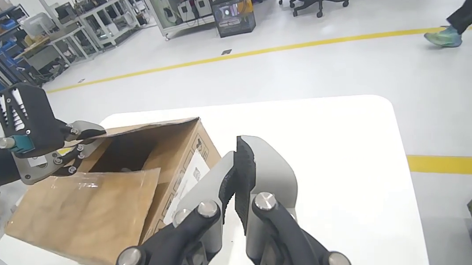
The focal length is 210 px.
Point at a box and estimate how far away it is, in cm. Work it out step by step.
Location: (125, 190)
Edges: (43, 248), (204, 130)
Span in the image = sqrt((204 - 43)**2 + (248 - 130)**2) = 200 px
Physical span ~ 27.7 cm
Depth = focal length * physical span / span in the image = 210 * 27.7 / 200 = 29.1 cm
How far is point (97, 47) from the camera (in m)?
4.25
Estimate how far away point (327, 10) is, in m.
2.46
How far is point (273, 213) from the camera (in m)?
0.08
